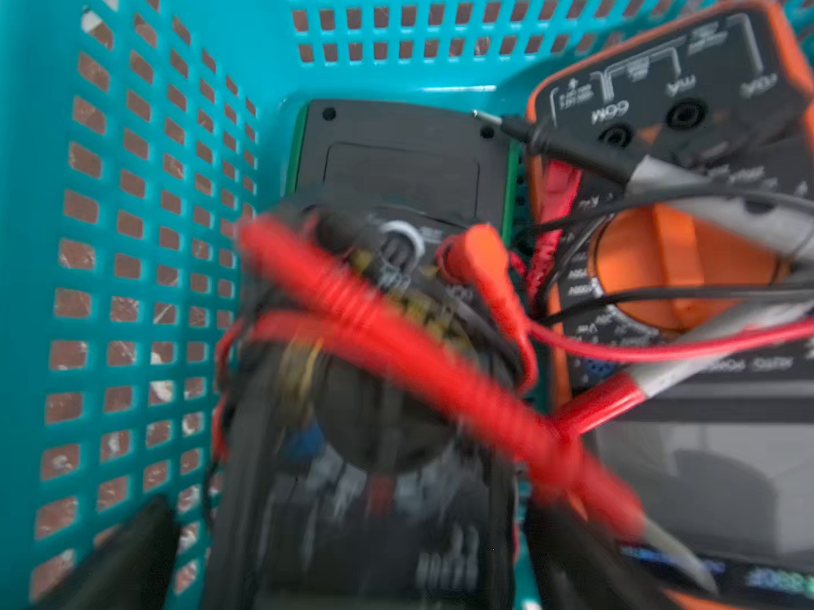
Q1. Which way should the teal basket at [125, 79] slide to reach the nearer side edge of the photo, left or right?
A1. left

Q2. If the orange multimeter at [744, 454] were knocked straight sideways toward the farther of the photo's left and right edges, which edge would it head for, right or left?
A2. left

